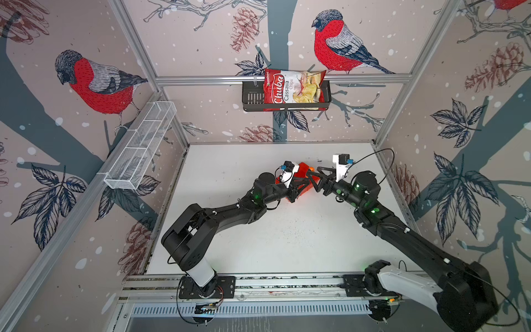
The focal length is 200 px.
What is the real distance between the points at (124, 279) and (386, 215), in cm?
95.3
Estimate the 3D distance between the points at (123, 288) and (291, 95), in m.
1.017
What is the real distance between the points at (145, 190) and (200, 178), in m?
0.256
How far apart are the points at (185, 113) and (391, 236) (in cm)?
108.4
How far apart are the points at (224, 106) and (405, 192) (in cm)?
104.6
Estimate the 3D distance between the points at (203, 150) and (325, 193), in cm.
82.8
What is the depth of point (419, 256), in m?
0.472
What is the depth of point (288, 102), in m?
0.897
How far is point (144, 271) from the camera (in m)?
0.812
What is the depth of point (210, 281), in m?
0.645
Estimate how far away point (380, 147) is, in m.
1.266
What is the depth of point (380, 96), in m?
1.040
